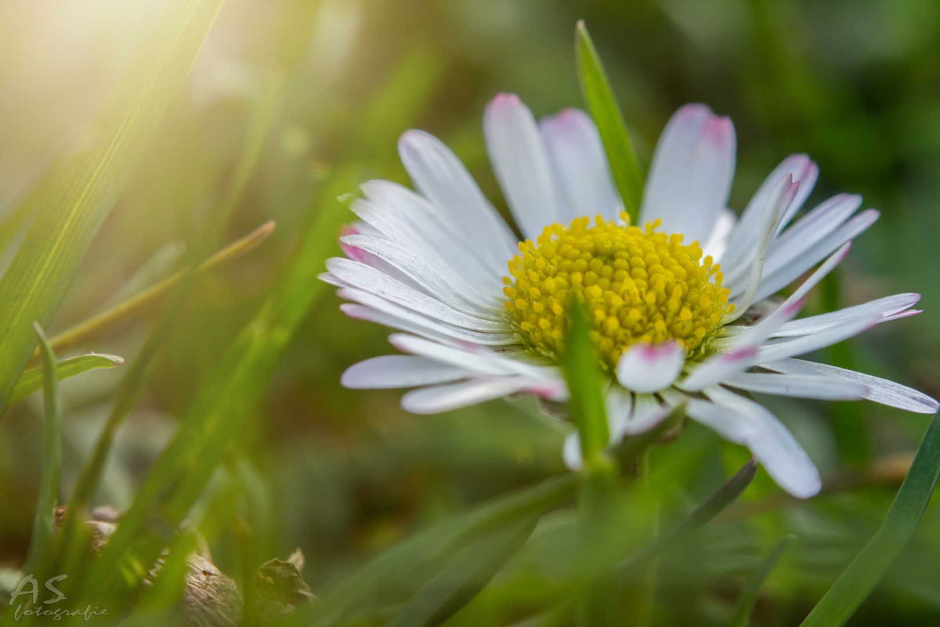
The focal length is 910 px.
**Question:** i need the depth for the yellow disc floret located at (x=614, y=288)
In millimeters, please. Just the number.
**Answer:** 34

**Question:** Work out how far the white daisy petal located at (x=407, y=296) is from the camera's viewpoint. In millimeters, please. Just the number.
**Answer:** 32

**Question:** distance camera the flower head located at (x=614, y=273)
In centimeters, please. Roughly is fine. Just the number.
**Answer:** 3

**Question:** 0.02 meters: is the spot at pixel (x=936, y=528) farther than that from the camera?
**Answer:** yes

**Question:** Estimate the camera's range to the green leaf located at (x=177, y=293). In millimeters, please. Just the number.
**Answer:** 32

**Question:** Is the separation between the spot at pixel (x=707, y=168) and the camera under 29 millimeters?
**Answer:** no

